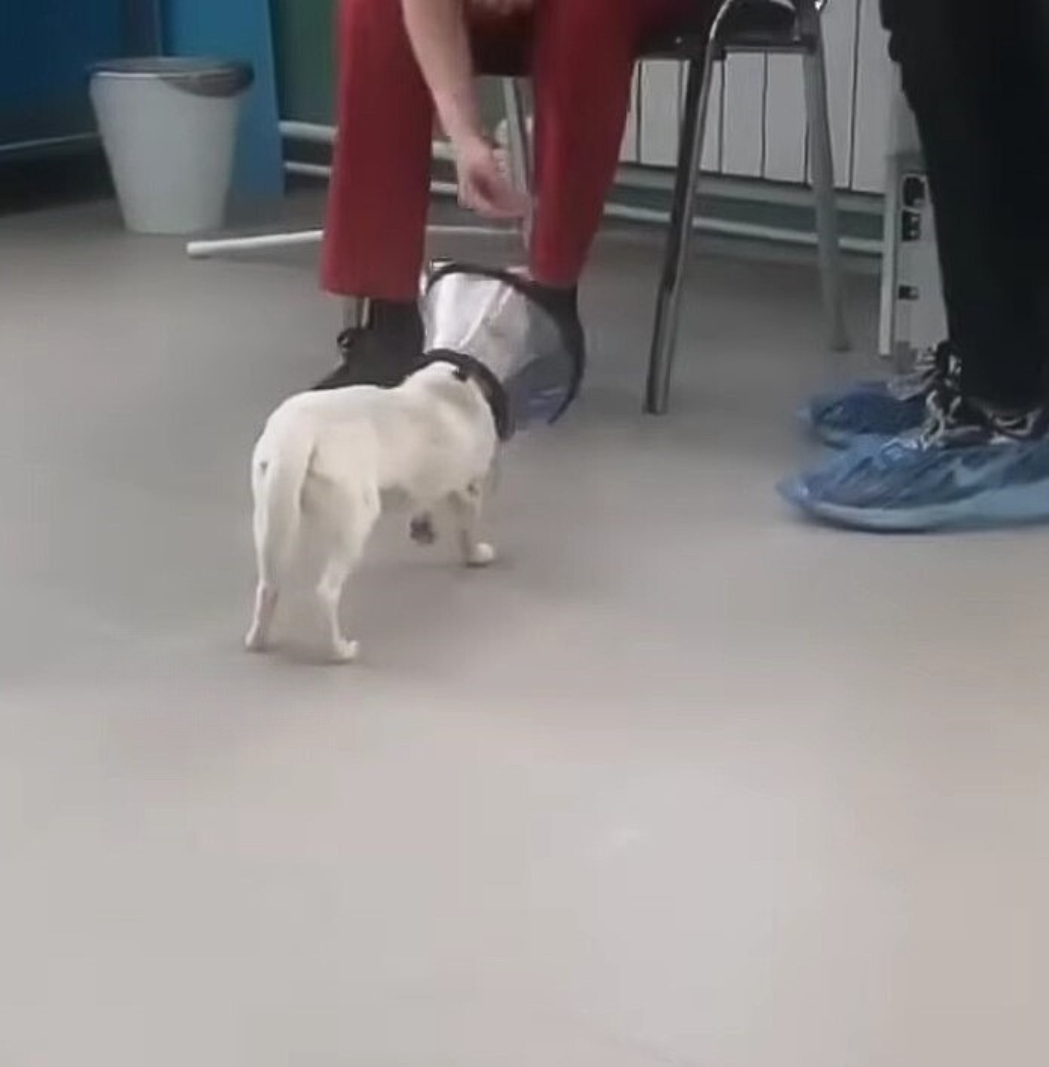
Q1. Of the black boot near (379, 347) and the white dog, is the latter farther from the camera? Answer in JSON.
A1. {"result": false}

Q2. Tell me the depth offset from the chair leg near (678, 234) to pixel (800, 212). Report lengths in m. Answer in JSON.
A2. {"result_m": 1.08}

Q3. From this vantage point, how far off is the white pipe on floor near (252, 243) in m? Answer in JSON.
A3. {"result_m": 4.93}

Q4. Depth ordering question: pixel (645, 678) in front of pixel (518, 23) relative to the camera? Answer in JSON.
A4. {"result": true}

